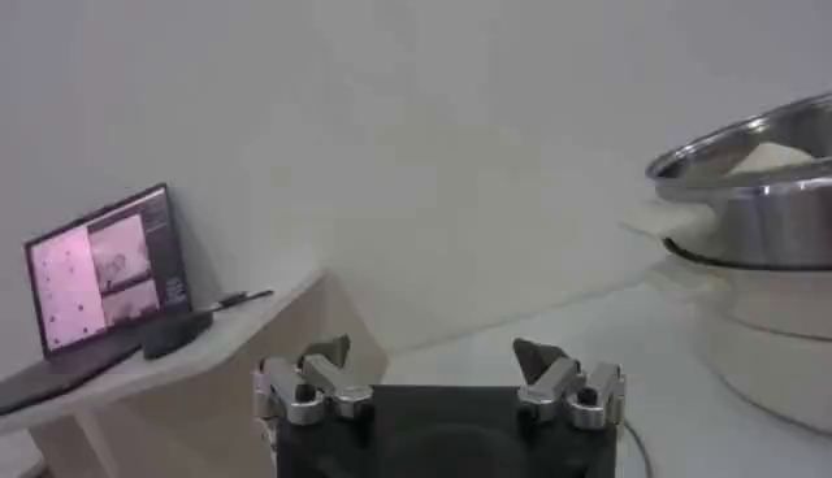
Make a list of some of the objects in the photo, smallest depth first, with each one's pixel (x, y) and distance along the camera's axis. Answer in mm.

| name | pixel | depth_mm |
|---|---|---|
| silver metal steamer pot | [783, 218] | 281 |
| white electric cooker | [740, 211] | 302 |
| white food piece | [766, 156] | 416 |
| black pen | [234, 299] | 707 |
| black laptop | [95, 279] | 828 |

